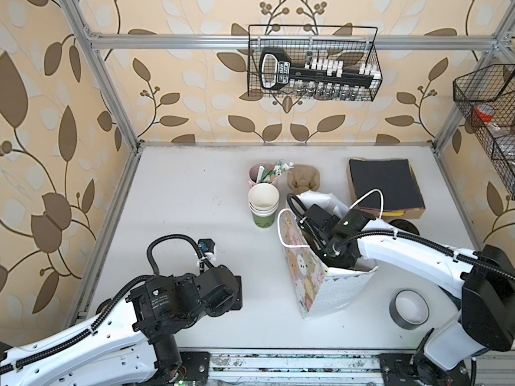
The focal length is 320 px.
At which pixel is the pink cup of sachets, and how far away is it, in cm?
(259, 172), 90.0 cm
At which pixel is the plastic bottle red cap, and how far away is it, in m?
(503, 134), 0.703 m
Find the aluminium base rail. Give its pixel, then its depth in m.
(367, 366), 0.769 m
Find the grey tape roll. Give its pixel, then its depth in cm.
(395, 316), 80.8 cm
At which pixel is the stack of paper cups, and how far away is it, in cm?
(263, 200), 96.7 cm
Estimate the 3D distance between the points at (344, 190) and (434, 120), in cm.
43.5
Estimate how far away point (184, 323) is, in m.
0.51
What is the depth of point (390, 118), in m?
1.17
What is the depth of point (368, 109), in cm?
113.7
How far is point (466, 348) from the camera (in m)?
0.54
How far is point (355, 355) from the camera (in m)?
0.78
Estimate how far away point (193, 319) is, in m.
0.55
